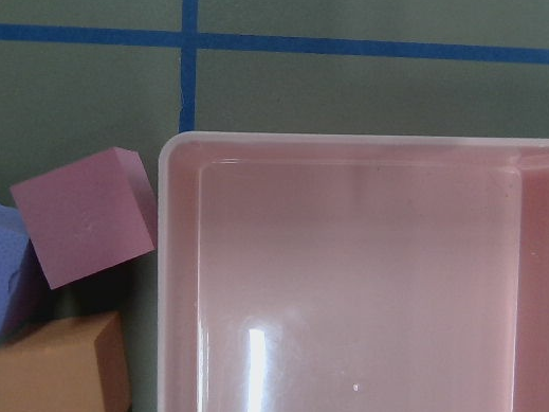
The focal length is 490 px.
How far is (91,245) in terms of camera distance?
0.264 m

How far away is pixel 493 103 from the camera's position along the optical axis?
1.109 feet

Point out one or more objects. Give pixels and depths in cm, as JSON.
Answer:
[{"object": "pink tray", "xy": [176, 303], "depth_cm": 25.1}]

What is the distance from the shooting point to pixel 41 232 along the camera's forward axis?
0.262 metres

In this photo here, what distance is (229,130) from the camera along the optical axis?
0.325 metres

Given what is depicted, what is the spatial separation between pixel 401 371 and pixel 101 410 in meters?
0.198

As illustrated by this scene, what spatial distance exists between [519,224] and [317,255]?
144 millimetres

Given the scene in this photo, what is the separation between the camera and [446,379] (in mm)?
347

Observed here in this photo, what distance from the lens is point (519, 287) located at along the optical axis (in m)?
0.344

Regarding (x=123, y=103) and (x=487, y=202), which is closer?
(x=123, y=103)

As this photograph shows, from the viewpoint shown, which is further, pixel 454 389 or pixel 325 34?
pixel 454 389

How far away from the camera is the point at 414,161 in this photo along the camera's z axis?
0.333 meters

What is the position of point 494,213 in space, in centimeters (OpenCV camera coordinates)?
(15.3, 0.5, 34.1)

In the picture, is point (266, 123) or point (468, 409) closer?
point (266, 123)

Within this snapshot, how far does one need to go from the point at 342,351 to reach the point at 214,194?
139 mm

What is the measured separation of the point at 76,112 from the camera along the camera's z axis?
31.6 cm

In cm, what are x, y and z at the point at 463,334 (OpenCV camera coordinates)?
(13.3, 9.0, 34.6)

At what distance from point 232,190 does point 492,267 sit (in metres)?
0.189
